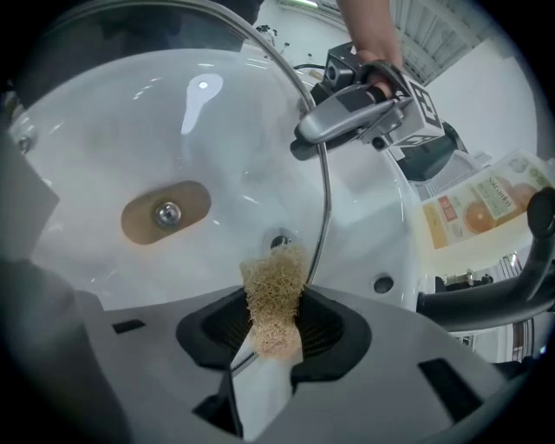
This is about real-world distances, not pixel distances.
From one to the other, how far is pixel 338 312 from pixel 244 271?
0.068 meters

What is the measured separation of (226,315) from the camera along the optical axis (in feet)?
0.225

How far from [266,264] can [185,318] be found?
0.060 m

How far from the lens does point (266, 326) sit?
9.3 centimetres

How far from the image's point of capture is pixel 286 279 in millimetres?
88

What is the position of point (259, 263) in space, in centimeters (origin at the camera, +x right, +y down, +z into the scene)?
(-1.2, 3.1, 9.1)

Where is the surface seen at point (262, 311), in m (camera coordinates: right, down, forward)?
(-0.011, 0.073, 0.091)

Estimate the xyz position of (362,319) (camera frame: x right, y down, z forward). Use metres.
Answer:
(0.041, 0.048, 0.048)

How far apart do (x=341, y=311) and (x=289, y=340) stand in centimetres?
7.1

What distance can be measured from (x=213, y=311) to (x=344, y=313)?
2.75 inches

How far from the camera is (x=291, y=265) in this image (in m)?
0.090

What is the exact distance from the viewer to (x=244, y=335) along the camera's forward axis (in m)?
0.087

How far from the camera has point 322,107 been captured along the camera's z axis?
0.068 meters

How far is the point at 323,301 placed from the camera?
0.070 meters

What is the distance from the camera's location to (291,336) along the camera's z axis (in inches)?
3.63

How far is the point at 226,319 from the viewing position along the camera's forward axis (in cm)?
6.8
